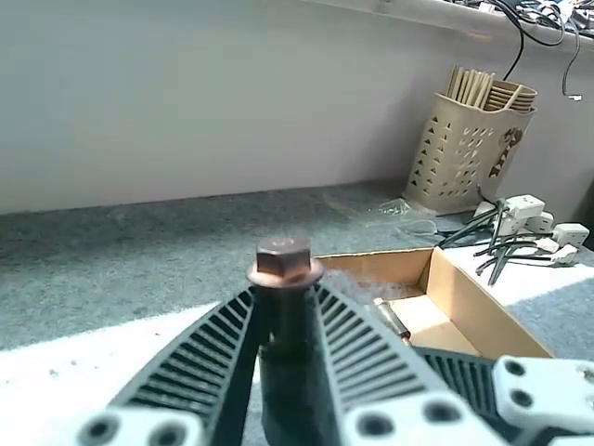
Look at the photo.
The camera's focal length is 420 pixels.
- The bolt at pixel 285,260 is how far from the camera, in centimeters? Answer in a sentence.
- Relative to the camera, the bolt at pixel 285,260 sits at a depth of 10.9 centimeters.
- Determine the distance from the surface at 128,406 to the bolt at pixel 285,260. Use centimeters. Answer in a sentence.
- The surface at 128,406 and the bolt at pixel 285,260 sit about 4.8 centimeters from each other.
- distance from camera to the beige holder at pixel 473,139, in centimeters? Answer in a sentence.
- Relative to the camera, the beige holder at pixel 473,139 sits at a depth of 57.5 centimeters.
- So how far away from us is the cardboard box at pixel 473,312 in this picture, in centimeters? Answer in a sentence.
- The estimated depth of the cardboard box at pixel 473,312 from the camera is 37.2 centimeters.
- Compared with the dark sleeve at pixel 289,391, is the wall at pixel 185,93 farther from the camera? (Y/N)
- Y
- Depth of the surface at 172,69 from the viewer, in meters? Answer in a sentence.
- The distance between the lens and the surface at 172,69 is 0.427 meters.
